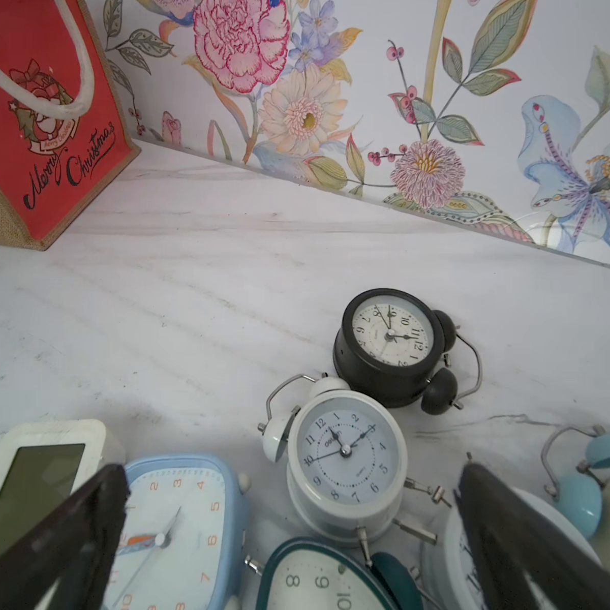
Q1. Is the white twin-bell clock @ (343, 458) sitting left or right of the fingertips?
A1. Right!

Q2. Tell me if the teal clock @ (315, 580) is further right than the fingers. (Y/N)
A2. Y

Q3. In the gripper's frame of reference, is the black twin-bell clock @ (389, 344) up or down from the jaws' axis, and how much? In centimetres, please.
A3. The gripper should go 7.0 cm down.

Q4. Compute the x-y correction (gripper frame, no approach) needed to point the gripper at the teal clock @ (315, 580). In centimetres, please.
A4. To line the gripper up with the teal clock @ (315, 580) in its own frame, it should move 1.2 cm to the right and 12.2 cm down.

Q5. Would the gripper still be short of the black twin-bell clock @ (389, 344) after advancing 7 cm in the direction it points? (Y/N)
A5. Y

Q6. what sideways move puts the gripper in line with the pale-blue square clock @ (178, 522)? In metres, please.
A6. Maybe 0.070 m to the left.

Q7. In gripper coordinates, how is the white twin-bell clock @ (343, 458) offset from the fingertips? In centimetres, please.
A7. The gripper should go 3.3 cm to the right, 10.0 cm down and 9.0 cm forward.

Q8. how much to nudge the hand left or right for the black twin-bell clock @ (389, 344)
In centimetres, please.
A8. Estimate: 7.7 cm to the right.

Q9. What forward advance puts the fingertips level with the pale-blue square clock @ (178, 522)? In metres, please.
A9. 0.065 m in the pointing direction.

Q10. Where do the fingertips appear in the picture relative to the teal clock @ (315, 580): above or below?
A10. In the picture, the fingertips are above the teal clock @ (315, 580).

